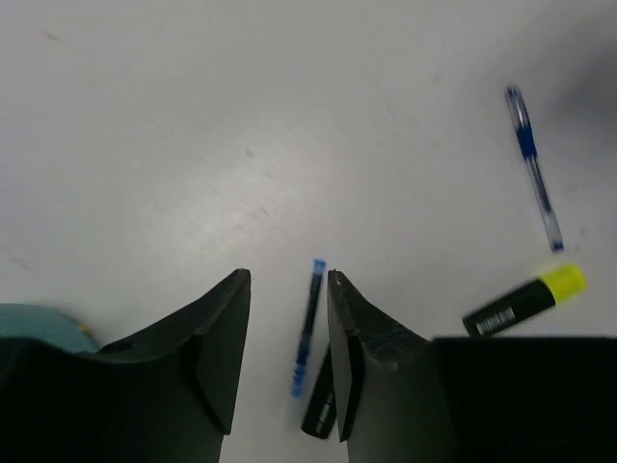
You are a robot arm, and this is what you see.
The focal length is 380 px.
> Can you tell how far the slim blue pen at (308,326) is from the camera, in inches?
12.3
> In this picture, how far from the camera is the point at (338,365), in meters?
0.101
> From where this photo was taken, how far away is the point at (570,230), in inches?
13.0
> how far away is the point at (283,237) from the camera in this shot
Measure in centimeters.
32.0
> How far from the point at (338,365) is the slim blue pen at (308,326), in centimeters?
21.6
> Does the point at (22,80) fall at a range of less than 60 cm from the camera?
Yes
